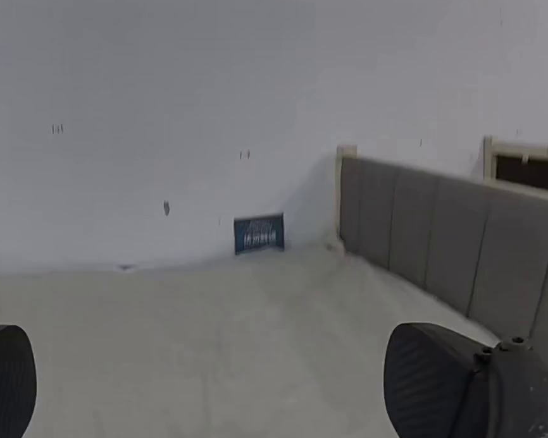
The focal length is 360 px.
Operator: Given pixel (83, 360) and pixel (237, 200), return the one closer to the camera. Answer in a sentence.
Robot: Between pixel (83, 360) and pixel (237, 200), the one more in the foreground is pixel (83, 360).
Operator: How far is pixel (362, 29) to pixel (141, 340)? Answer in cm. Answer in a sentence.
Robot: The distance from pixel (362, 29) to pixel (141, 340) is 123.1 centimetres.
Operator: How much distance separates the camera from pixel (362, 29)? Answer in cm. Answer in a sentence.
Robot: Looking through the camera, pixel (362, 29) is about 118.7 centimetres away.
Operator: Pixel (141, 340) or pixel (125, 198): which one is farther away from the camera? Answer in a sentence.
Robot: Of pixel (141, 340) and pixel (125, 198), the one with the larger depth is pixel (125, 198).
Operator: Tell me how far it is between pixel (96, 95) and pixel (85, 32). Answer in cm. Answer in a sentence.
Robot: Pixel (96, 95) and pixel (85, 32) are 21.3 centimetres apart.
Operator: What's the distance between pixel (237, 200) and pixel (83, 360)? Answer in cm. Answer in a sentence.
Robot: The Euclidean distance from pixel (237, 200) to pixel (83, 360) measures 72.4 centimetres.
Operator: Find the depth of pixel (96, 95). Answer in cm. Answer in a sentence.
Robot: The scene depth at pixel (96, 95) is 96.6 centimetres.
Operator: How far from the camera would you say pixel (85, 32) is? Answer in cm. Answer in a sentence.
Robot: Pixel (85, 32) appears at a camera distance of 90.0 centimetres.
